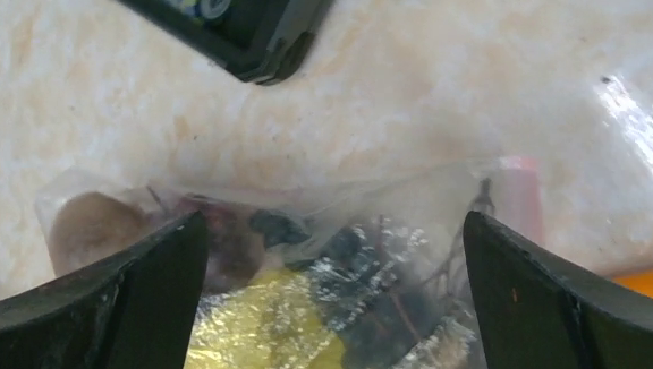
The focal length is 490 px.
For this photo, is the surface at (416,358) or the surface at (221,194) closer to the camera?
surface at (416,358)

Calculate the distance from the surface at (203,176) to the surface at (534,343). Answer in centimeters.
33.4

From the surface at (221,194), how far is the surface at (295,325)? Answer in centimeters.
13.2

